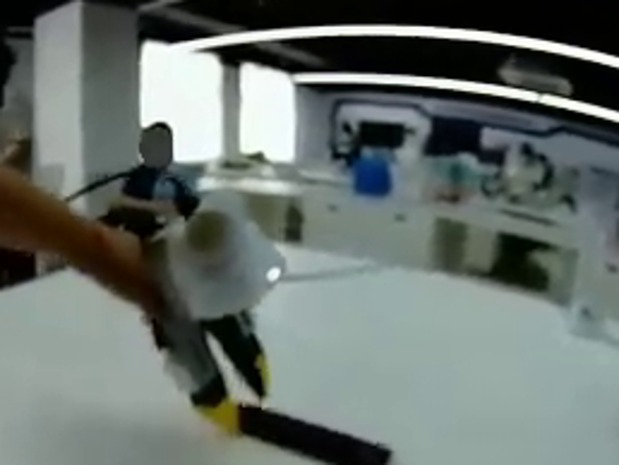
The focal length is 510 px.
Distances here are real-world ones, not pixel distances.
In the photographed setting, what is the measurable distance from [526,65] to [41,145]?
178.33 inches

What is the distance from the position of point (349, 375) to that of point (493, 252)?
136.91 inches

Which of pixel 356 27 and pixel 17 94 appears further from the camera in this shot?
pixel 356 27

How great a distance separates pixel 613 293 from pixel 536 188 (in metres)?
2.17

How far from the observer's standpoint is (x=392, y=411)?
47.4cm

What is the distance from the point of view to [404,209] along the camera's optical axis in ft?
9.07

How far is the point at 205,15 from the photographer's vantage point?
4.64m

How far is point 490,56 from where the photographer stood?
16.034 feet

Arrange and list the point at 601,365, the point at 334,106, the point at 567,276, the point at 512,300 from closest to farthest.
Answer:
the point at 601,365, the point at 512,300, the point at 567,276, the point at 334,106

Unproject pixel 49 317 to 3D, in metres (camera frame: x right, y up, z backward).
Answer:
(-0.390, -0.111, -0.691)

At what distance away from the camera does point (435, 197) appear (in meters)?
3.51

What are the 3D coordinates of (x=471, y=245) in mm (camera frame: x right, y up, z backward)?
(1220, -35, -3763)

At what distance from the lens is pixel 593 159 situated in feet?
14.71

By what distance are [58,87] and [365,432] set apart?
4.06 metres

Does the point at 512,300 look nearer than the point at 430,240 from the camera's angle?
Yes

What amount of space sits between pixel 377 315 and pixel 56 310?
50.4 centimetres

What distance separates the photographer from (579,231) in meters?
2.61

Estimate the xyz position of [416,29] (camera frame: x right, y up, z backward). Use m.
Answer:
(1.057, 2.034, -4.622)

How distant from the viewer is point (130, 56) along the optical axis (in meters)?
4.00

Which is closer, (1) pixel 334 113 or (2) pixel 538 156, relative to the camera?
(2) pixel 538 156

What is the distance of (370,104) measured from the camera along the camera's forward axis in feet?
17.90

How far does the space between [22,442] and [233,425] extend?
0.19 m

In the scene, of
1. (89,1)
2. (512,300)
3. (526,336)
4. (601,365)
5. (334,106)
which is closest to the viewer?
(601,365)
